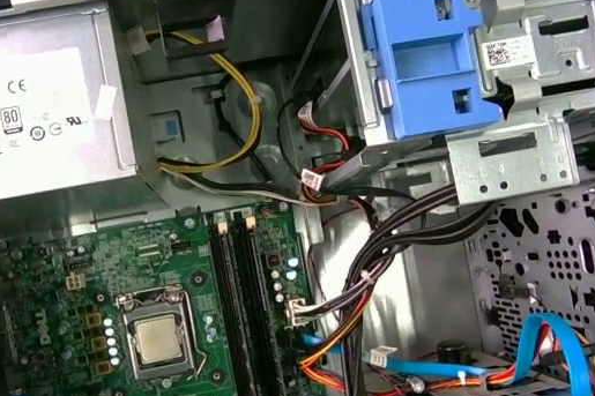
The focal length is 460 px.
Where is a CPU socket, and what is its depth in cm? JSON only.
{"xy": [157, 314], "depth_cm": 34.4}
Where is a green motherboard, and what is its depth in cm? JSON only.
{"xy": [118, 341], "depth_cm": 34.6}
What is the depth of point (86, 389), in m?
0.345
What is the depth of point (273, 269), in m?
0.350
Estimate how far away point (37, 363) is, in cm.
34.3
